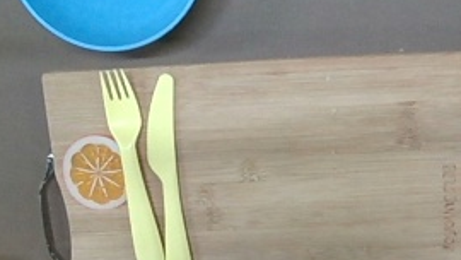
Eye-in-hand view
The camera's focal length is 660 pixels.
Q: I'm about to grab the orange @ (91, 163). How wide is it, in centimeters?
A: 4.9 cm
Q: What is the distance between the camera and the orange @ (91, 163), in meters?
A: 0.505 m
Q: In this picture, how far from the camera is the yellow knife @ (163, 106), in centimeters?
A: 49.5 cm
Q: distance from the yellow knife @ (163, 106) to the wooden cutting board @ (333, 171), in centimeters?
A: 13.7 cm
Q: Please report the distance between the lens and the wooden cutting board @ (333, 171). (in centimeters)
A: 50.7 cm
